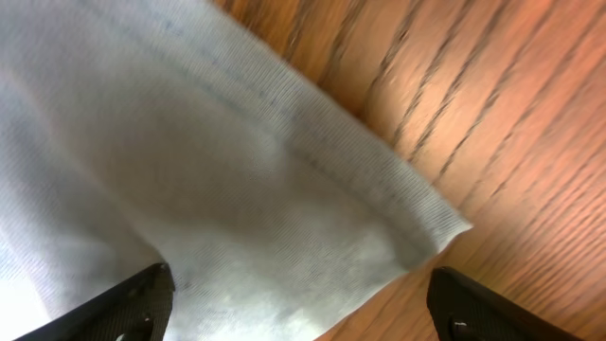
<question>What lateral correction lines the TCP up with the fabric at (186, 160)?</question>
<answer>0.030 m left.</answer>
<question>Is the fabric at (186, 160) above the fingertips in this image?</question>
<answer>Yes.</answer>
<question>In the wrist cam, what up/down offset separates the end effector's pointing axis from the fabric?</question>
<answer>0.039 m up.</answer>
